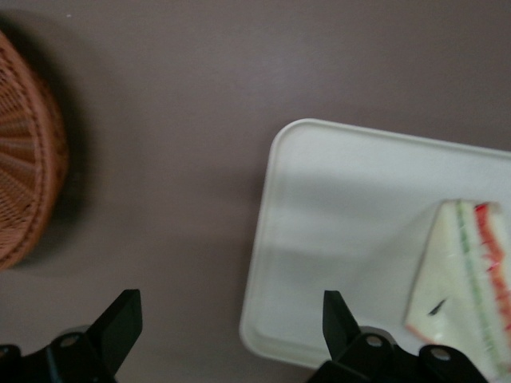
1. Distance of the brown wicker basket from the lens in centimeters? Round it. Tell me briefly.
Maybe 34 centimetres.
